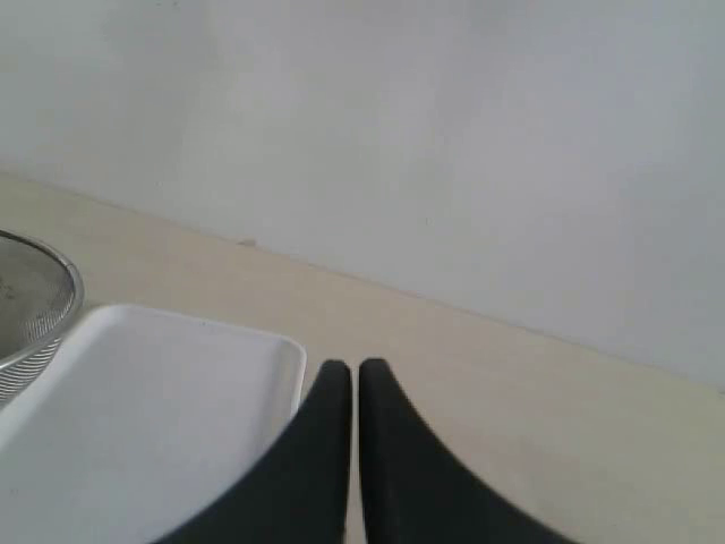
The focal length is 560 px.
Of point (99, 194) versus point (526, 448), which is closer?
point (526, 448)

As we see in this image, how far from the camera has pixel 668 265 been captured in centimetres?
60.8

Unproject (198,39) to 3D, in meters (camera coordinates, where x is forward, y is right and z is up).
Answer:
(0.617, -0.177, 0.230)

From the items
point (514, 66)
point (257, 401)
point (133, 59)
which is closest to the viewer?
point (257, 401)

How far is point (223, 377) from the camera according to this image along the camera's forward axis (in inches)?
18.28

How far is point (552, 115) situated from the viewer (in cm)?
56.8

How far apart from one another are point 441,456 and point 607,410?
55.2 centimetres

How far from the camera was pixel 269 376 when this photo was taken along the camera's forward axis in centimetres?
47.9

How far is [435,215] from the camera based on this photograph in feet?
2.092

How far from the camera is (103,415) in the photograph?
1.307ft

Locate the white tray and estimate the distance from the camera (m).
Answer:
(137, 421), 0.400 m

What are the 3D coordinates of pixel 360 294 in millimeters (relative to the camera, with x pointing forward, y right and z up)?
(665, 0, -54)

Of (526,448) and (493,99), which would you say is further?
(493,99)

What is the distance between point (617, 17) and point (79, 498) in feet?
1.887

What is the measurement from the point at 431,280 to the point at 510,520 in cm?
61.4

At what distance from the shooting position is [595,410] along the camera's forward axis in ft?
1.824

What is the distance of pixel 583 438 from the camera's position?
51.0cm

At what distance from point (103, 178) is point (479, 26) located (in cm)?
48.6
